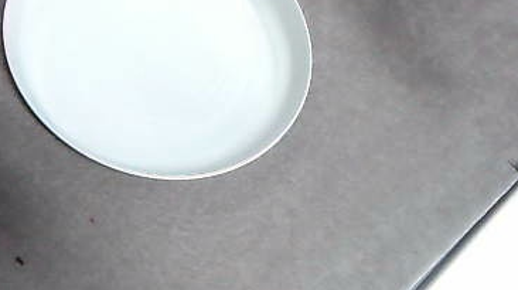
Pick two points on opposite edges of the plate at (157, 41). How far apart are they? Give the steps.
Real span ≈ 18.5 cm
Edge pixels: (4, 45), (309, 45)
Apparent span = 309 - 4 = 305 px
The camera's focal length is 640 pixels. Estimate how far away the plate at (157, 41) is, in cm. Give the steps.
Distance = focal length * real span / apparent span = 640 * 18.5 / 305 = 38.8 cm
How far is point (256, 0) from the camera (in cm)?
42.4
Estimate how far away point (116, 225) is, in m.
0.356
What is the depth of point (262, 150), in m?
0.374
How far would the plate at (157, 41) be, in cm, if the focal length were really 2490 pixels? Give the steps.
Distance = focal length * real span / apparent span = 2490 * 18.5 / 305 = 151.0 cm
